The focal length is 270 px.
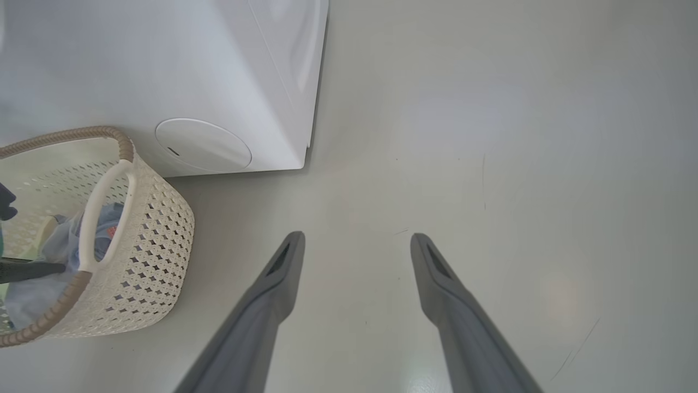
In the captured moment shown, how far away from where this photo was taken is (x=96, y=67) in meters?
0.23

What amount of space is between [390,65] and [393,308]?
0.41 metres

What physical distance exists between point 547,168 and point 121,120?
510 millimetres

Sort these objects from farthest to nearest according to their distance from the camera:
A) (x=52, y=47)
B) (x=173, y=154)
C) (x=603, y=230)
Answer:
1. (x=173, y=154)
2. (x=603, y=230)
3. (x=52, y=47)

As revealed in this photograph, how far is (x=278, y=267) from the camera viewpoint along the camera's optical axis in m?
0.08

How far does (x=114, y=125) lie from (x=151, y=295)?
0.643 feet

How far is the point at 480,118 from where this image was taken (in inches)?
15.50

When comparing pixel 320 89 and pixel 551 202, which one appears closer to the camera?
pixel 551 202

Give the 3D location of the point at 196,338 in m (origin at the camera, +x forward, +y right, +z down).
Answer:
(0.316, -0.178, 0.170)

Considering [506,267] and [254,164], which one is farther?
[254,164]

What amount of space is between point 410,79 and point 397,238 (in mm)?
285

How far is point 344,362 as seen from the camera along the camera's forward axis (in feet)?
0.91

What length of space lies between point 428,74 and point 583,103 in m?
0.23

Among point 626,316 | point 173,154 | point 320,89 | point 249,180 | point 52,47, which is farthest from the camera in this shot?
point 320,89

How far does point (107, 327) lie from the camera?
26.3 centimetres

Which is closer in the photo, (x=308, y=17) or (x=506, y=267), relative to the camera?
(x=506, y=267)

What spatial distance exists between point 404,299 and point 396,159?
18.8 centimetres

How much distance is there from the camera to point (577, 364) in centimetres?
24.0

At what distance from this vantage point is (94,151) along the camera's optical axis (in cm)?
32.6

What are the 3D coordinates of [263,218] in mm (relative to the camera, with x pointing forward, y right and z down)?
(378, -117, 32)

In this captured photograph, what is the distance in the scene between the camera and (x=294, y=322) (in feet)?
1.00

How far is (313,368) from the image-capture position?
0.916 ft

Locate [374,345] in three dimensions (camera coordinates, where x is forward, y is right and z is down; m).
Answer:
(0.279, 0.029, 0.156)
